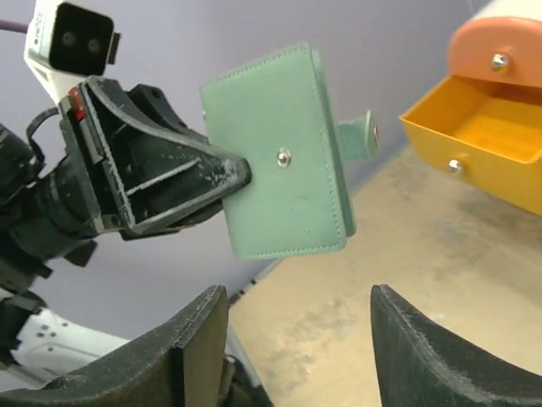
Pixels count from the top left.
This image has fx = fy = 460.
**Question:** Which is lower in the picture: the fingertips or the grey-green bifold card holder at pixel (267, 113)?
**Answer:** the fingertips

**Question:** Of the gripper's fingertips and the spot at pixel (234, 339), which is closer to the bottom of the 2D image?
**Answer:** the spot at pixel (234, 339)

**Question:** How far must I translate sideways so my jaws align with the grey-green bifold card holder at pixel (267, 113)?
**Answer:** 1.7 cm left

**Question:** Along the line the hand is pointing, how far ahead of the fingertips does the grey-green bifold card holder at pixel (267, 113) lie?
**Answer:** 12.1 cm

